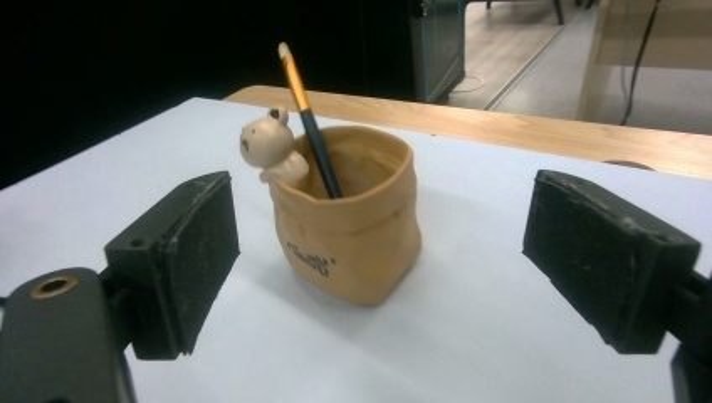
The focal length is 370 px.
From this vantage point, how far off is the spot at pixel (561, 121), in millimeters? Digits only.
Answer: 360
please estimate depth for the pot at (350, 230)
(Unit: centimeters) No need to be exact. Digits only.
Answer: 17
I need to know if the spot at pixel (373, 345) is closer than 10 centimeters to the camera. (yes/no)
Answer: No.
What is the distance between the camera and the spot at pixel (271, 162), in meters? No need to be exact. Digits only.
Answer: 0.18
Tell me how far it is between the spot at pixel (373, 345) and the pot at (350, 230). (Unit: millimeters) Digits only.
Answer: 63
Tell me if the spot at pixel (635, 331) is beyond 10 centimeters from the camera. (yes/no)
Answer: No.
